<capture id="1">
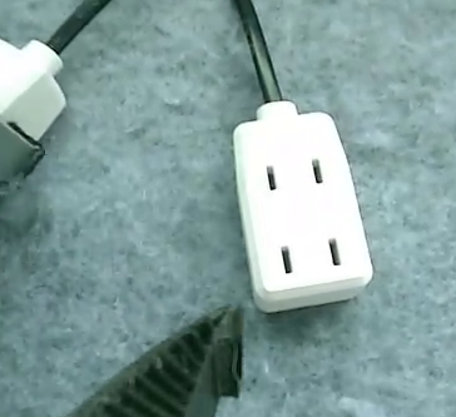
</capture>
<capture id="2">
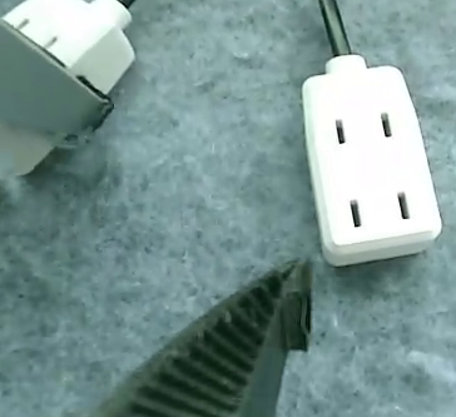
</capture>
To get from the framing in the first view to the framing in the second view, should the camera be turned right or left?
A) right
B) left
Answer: B
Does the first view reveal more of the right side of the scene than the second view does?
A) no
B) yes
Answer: B
